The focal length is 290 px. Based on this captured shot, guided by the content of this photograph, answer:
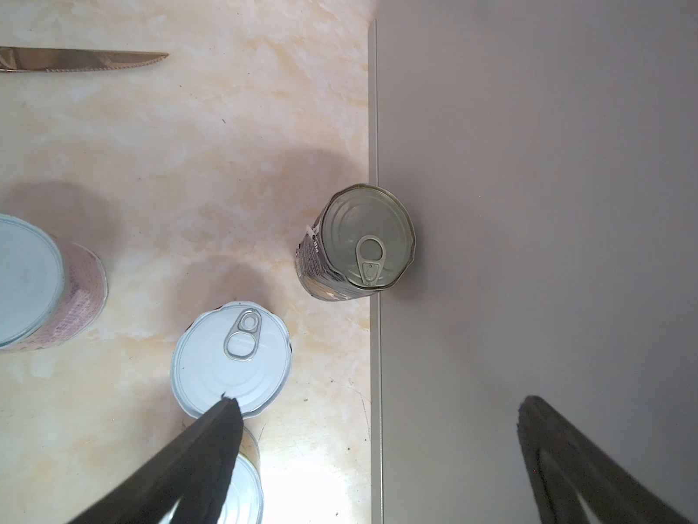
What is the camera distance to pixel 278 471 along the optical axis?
26.1 centimetres

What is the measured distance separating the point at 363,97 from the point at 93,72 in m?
0.256

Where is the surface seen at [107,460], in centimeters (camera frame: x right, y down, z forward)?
(-16.9, 13.0, 23.1)

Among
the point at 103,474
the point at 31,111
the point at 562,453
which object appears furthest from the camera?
the point at 31,111

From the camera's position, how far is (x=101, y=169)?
258mm

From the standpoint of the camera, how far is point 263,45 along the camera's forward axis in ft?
1.060

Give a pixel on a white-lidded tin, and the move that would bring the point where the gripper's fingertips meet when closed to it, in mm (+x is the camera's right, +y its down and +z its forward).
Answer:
(232, 358), offset (-86, 13, 113)

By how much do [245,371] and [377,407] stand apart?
0.140 meters

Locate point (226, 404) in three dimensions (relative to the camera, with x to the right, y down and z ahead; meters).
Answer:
(-0.037, 0.040, 0.095)

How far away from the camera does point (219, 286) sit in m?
0.271

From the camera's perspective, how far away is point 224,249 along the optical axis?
0.277 metres

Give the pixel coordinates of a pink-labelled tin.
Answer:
[3, 280]

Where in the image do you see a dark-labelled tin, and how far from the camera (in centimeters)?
[364,240], 20.6 centimeters

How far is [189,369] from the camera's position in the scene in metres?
0.201

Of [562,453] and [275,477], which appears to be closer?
[562,453]

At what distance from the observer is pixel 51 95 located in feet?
0.838

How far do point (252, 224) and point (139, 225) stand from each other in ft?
0.283

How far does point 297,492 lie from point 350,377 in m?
0.094

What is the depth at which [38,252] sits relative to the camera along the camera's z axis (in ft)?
0.620

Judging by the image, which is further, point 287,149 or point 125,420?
point 287,149
